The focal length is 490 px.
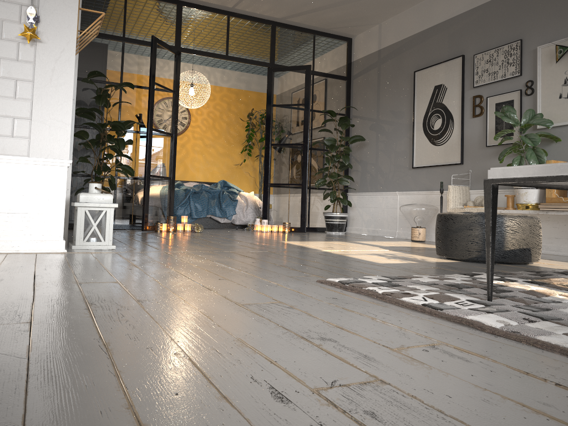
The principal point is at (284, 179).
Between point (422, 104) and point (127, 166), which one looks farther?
point (422, 104)

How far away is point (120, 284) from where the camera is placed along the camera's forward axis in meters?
2.01

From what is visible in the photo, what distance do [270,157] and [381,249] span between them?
2.93 m

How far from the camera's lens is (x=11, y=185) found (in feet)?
10.0

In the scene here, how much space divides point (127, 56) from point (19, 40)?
3109 mm

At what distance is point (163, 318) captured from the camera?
1.44 metres

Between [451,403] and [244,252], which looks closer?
[451,403]

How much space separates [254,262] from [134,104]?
3.85 meters

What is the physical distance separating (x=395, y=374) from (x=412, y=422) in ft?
0.76

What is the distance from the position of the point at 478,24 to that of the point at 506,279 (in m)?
3.83

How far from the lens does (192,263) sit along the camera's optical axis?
2.81 m

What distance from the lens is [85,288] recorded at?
1885 millimetres

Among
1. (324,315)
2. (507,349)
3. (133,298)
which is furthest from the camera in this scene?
(133,298)

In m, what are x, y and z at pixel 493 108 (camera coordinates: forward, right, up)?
(5.10, 2.18, 0.74)

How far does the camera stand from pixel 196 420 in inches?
30.1

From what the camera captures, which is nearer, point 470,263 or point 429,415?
point 429,415

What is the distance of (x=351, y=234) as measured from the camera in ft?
22.5

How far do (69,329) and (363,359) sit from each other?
2.49ft

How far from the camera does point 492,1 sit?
17.1ft

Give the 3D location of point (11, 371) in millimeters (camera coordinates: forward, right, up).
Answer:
(945, -525, -371)

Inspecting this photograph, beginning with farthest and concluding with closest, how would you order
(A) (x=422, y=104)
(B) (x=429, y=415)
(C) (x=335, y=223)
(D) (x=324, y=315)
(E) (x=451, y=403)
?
(C) (x=335, y=223), (A) (x=422, y=104), (D) (x=324, y=315), (E) (x=451, y=403), (B) (x=429, y=415)

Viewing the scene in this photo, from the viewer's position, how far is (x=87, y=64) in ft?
19.3

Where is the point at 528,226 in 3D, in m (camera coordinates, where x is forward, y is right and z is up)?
(3.35, 1.67, -0.32)
